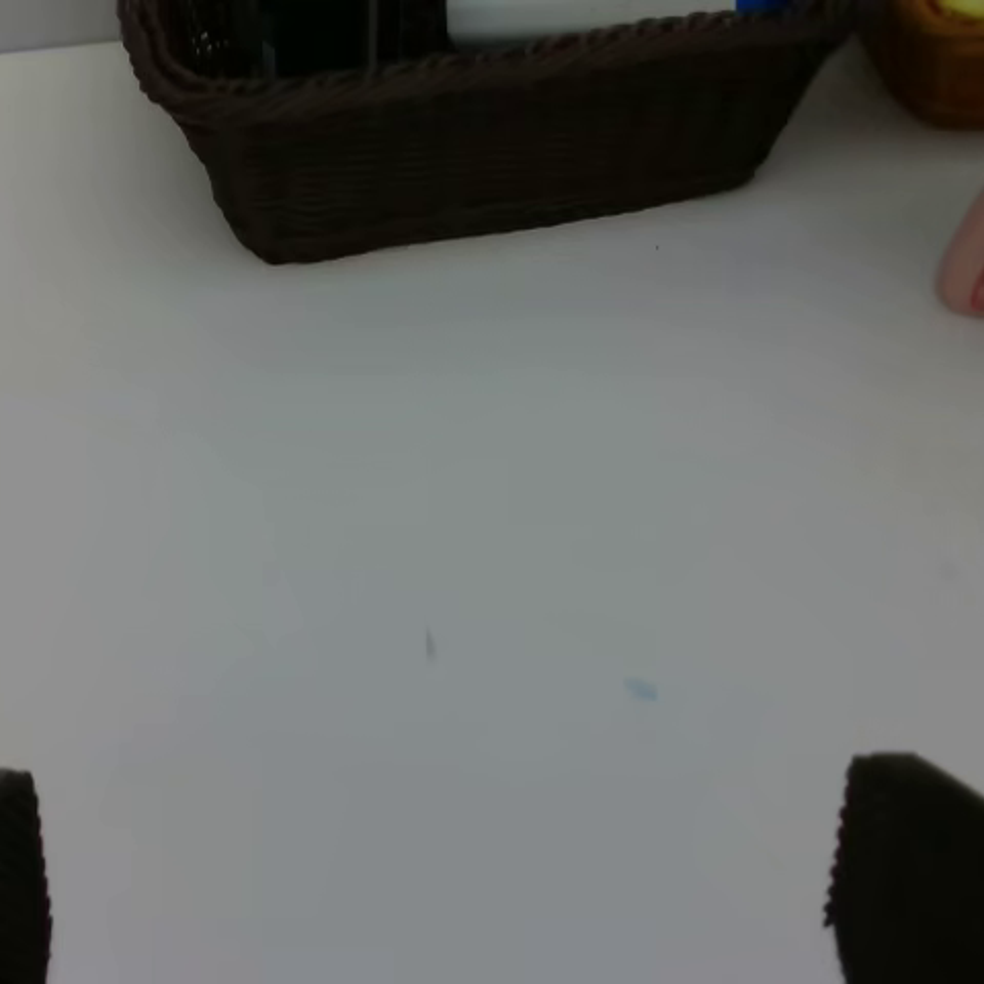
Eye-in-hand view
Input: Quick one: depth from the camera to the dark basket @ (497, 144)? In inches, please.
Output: 19.8
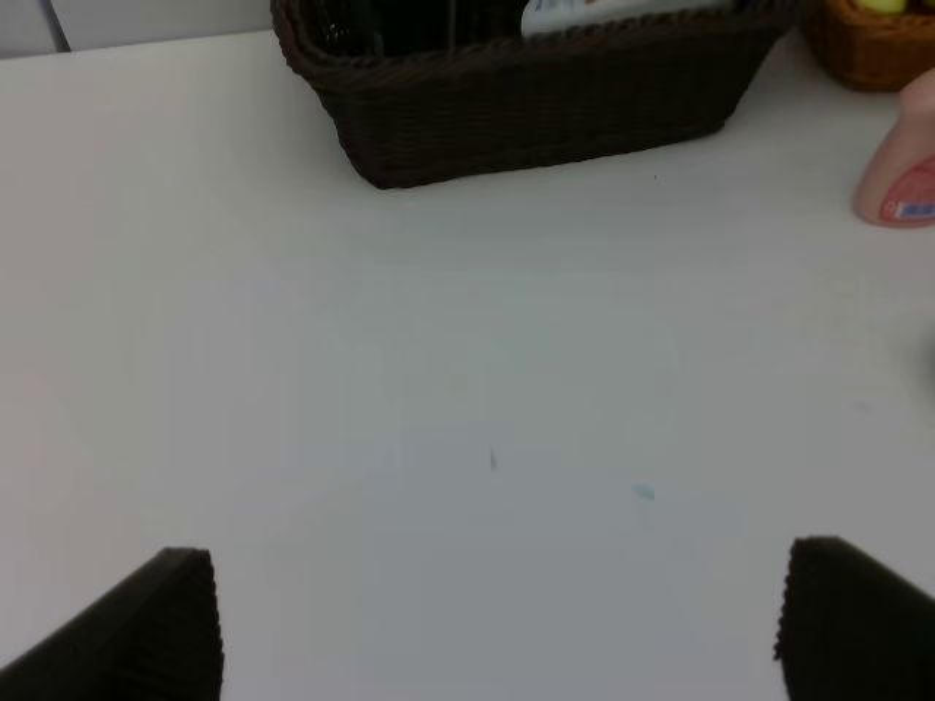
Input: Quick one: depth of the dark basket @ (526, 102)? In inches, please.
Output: 19.6
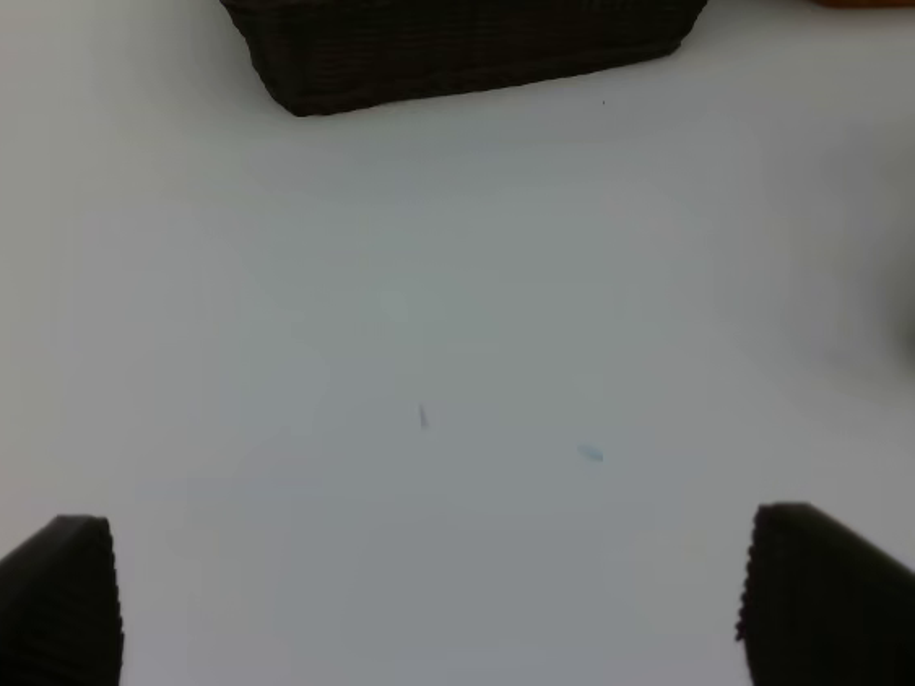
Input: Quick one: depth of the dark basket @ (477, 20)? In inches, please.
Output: 19.7
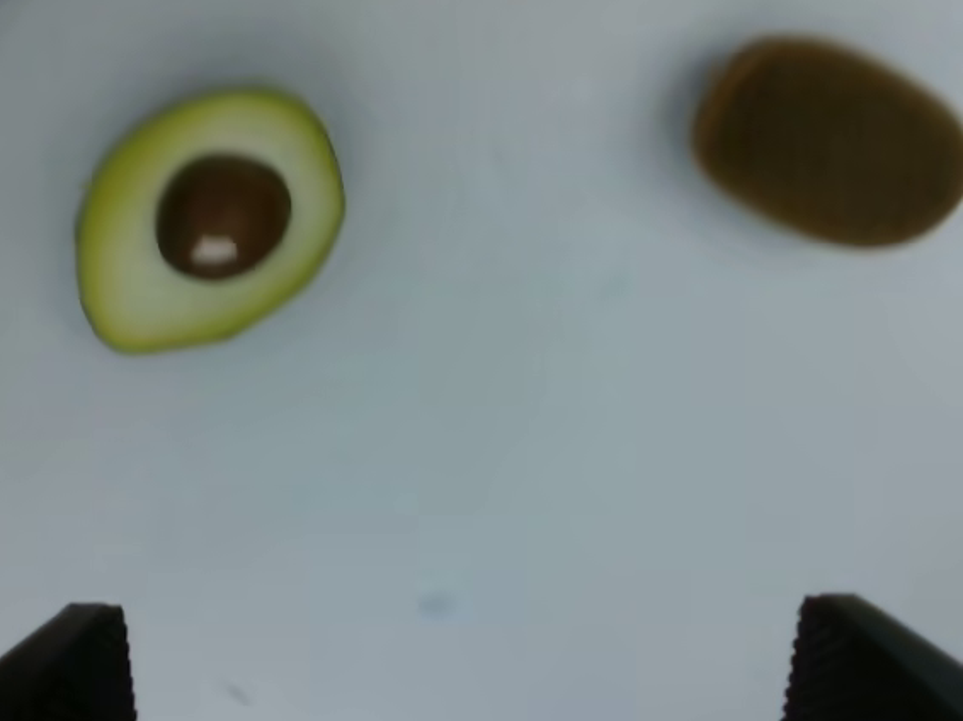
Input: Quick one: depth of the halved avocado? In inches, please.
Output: 10.8
